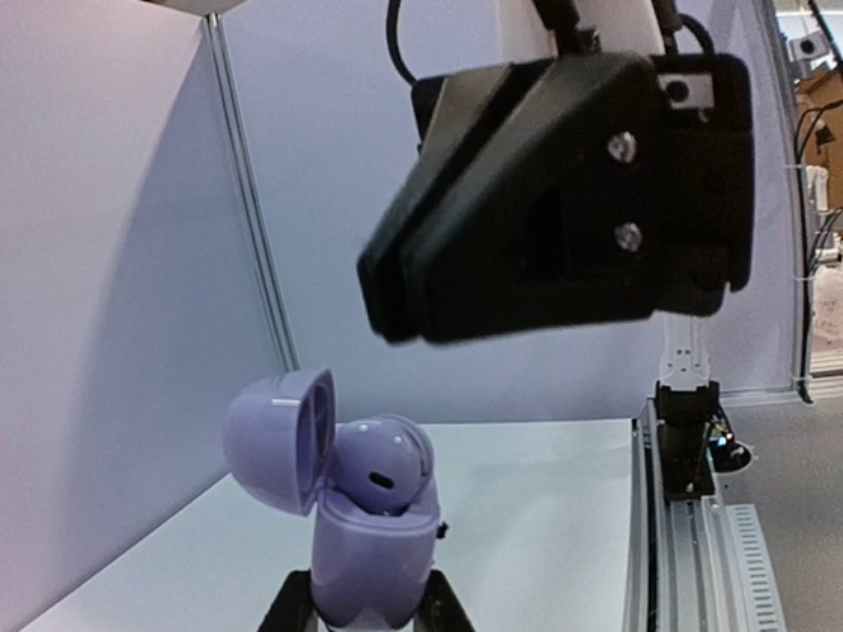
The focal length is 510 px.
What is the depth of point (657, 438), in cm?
64.4
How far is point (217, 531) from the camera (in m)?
0.727
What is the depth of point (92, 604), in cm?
57.2
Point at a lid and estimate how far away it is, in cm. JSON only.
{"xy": [279, 426], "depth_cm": 8.1}
